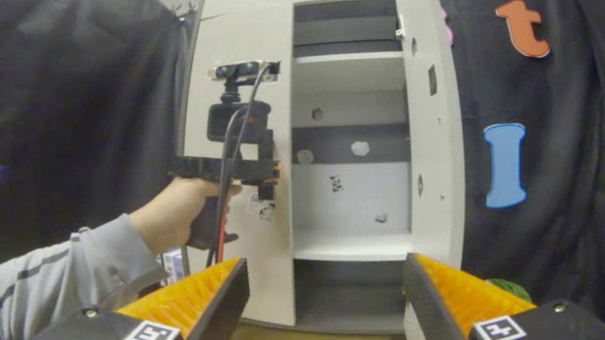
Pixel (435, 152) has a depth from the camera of 314 mm.
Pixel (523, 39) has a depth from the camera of 623 mm.
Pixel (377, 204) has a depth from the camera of 735 mm.
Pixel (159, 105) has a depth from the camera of 884 mm.
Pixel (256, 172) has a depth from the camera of 321 mm.
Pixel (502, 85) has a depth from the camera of 665 mm.
